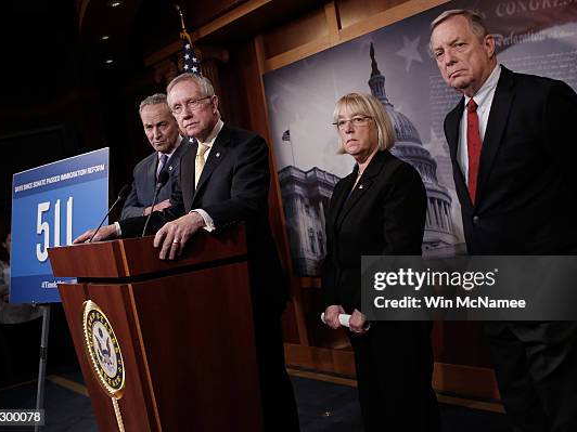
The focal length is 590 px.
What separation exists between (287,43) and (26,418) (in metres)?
3.02

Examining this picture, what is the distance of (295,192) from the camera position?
13.7 ft

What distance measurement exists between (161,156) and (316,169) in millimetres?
1311

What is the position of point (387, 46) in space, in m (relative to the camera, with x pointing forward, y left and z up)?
(3.36, -0.56, 0.97)

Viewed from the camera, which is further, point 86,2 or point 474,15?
point 86,2

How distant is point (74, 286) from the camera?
1841 millimetres

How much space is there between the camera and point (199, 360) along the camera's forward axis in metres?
1.66

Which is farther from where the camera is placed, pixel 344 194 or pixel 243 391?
pixel 344 194

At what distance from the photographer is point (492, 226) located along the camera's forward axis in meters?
1.71

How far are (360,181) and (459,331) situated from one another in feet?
4.91

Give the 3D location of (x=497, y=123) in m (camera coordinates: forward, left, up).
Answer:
(1.68, -0.60, 0.26)

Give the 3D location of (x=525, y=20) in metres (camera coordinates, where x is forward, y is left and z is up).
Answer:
(2.71, -1.09, 0.90)

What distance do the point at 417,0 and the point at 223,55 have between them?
1.78 meters

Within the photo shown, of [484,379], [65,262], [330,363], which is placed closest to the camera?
[65,262]

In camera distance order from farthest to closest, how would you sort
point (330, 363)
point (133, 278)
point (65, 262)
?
point (330, 363)
point (65, 262)
point (133, 278)

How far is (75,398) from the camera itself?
4.61 metres

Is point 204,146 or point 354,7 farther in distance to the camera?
point 354,7

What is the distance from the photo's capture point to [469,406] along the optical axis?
3058mm

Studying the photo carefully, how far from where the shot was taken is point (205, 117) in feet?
6.83

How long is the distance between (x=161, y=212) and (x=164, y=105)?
0.93 meters

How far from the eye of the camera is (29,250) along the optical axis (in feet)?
9.95

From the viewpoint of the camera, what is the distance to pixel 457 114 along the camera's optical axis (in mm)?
1889

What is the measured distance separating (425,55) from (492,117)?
1594 mm
